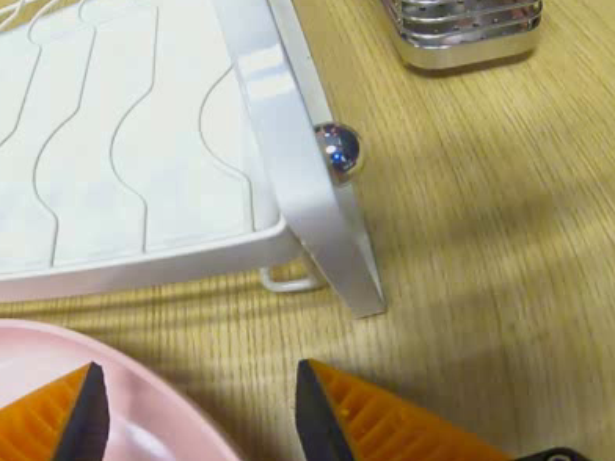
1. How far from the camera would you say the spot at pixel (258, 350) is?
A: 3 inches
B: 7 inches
B
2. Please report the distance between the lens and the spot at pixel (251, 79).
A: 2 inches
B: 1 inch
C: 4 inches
C
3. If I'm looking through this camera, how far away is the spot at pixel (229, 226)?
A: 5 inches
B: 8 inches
B
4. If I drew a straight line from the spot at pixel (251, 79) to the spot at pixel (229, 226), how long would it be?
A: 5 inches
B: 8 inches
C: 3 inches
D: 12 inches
A
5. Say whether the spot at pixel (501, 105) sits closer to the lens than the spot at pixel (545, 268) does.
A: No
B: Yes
A
